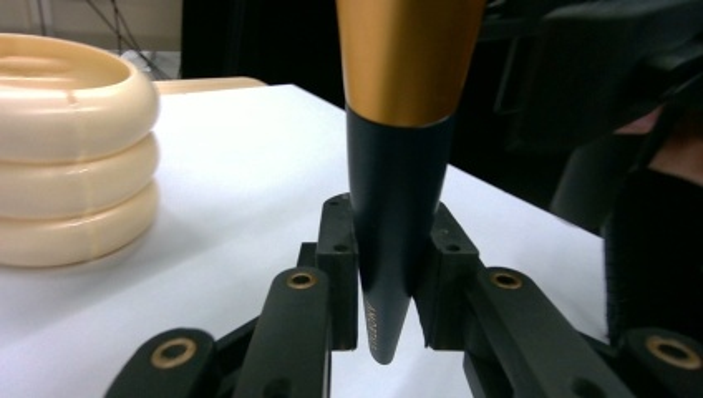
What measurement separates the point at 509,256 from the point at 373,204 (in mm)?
313

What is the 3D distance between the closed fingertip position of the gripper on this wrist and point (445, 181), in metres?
0.346

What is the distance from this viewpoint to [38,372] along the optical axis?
15.3 cm

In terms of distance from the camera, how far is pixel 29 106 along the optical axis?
0.148 meters

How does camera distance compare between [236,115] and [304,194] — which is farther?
[236,115]

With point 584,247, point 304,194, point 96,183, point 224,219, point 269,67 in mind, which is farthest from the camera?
point 269,67

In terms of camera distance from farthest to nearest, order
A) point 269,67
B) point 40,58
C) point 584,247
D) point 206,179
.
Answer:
point 269,67, point 584,247, point 206,179, point 40,58

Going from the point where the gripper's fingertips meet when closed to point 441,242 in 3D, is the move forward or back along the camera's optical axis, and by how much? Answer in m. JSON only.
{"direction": "back", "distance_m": 0.033}

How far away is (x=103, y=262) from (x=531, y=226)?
1.318ft

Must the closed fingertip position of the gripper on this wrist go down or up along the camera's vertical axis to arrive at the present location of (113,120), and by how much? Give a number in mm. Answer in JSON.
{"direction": "up", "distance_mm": 45}

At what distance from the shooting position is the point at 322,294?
0.216ft

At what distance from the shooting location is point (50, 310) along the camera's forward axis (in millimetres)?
176

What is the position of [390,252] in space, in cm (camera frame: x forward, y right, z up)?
(7.8, 0.8, -1.2)

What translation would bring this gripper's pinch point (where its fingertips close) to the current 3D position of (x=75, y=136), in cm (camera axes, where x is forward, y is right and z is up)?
(4.7, -13.4, 3.6)

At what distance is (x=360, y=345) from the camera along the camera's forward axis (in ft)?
0.693

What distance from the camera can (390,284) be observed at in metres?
0.085

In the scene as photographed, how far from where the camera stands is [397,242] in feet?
0.248

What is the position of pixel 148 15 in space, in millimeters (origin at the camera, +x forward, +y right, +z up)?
(1489, -848, 766)

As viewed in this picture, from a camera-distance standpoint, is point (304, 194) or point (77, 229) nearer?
point (77, 229)

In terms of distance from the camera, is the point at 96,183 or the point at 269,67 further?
the point at 269,67

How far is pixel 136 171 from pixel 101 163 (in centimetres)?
2.0

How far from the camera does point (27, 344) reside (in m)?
0.161

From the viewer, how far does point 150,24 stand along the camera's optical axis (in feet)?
4.946

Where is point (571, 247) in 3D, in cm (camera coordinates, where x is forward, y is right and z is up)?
(39.0, 23.9, -5.3)

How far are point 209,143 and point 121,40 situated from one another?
1.474 metres

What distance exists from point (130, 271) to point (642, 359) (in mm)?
233
